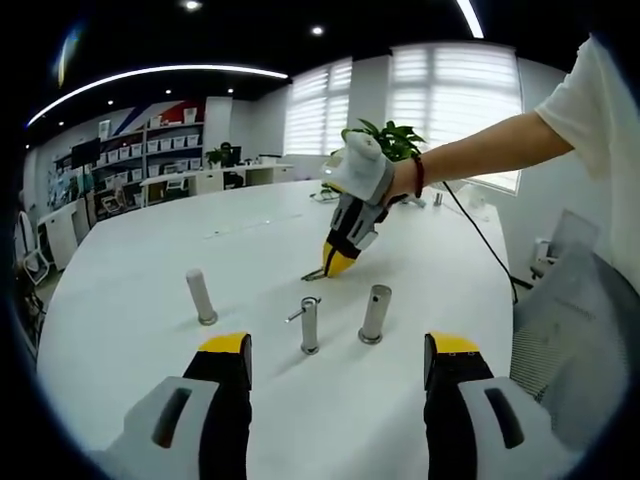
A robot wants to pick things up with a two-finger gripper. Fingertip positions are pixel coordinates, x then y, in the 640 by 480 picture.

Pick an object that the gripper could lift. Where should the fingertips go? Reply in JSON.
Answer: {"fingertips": [[292, 351], [318, 307]]}

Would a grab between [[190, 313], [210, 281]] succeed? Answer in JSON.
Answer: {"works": true}

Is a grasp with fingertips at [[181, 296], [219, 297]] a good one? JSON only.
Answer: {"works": true}

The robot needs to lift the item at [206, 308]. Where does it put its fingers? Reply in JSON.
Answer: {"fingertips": [[187, 293], [214, 298]]}

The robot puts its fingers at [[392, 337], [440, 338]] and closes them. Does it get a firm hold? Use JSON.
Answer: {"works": false, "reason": "misses"}

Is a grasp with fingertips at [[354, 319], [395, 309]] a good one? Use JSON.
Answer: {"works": true}

